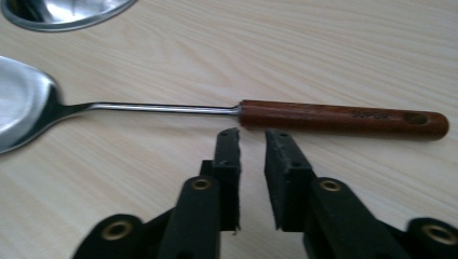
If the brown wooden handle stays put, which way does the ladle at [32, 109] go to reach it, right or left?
right
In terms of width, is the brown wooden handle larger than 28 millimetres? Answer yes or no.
No
